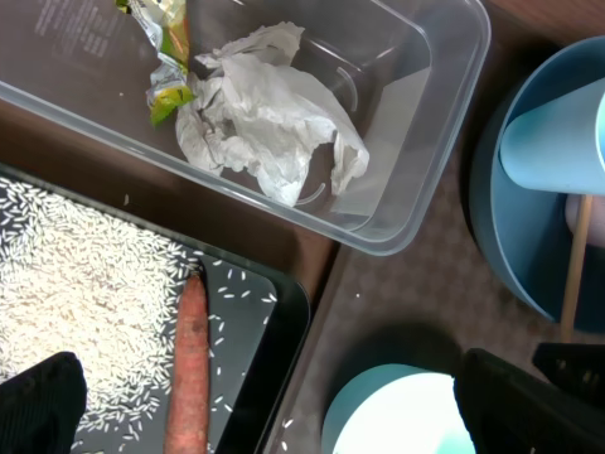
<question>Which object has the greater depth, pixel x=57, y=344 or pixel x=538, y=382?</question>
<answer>pixel x=57, y=344</answer>
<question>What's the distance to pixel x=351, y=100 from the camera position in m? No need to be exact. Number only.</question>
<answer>0.28</answer>
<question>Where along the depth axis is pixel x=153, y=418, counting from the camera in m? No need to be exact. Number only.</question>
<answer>0.25</answer>
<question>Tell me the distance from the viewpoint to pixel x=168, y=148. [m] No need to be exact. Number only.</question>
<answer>0.25</answer>
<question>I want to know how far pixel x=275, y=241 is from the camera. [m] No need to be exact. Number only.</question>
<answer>0.28</answer>
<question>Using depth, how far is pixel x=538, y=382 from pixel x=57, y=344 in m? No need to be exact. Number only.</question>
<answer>0.25</answer>
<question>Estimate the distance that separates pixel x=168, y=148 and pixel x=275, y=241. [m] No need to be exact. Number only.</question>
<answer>0.09</answer>
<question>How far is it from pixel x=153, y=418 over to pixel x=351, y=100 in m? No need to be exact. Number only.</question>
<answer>0.25</answer>
